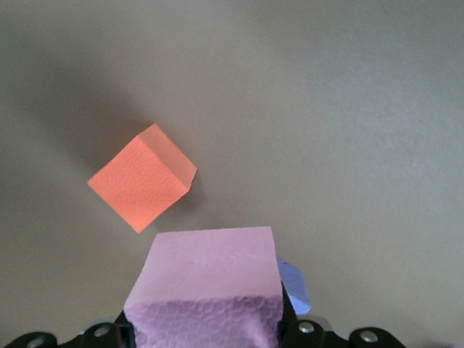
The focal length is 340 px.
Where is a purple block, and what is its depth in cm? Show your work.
Pixel: (203, 307)
Edge pixels: (125, 303), (281, 303)
Apparent span = 281 − 125 = 156 px
True span ≈ 5.8 cm
Depth = focal length × true span ÷ apparent span = 340 × 5.8 ÷ 156 = 12.6 cm
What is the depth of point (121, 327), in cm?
11.9
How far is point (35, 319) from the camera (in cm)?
38.9
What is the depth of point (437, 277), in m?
0.356
